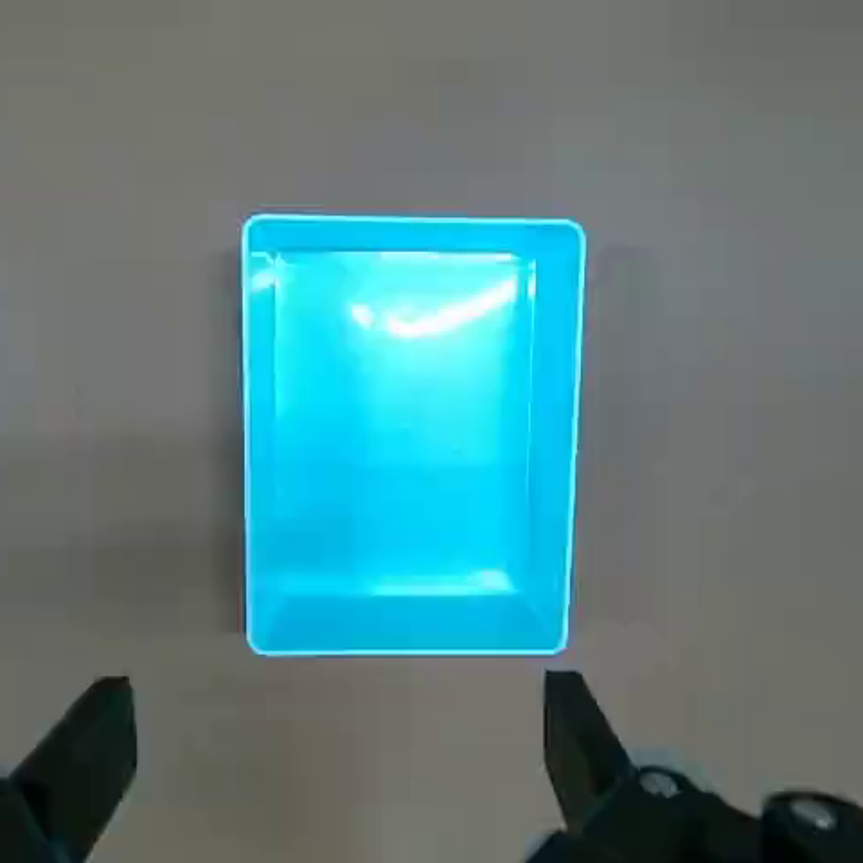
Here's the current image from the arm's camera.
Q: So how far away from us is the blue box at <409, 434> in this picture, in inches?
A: 23.6 inches
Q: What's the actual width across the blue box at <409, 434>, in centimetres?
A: 24.5 centimetres
